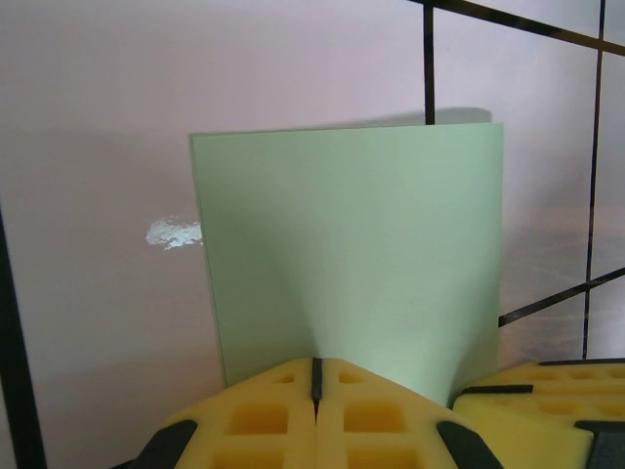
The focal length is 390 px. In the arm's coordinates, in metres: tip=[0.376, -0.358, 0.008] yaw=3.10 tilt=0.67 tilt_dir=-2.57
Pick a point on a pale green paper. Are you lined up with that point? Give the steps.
Pale green paper: at (353, 241)
Going straight down, the gripper lands at: (311, 374)
Gap right in the image ≈ 0.012 m
Gap up in the image ≈ 0.033 m
Image right, in the arm's axes = (cos(yaw), sin(yaw)) = (cos(3.10), sin(3.10)) = (-0.999, 0.042)
Image up, in the arm's axes = (-sin(yaw), cos(yaw)) = (-0.042, -0.999)
Move = gap right × image right + gap up × image up = 0.012 × (-0.999, 0.042) + 0.033 × (-0.042, -0.999) = (-0.013, -0.032) m
New position = tip + move = (0.376, -0.358) + (-0.013, -0.032) = (0.363, -0.390) m
Distance to move = √((-0.013)² + (-0.032)²) = 0.035 m
Lined up (within 0.02 m)? 0.035 ≥ 0.02, so no
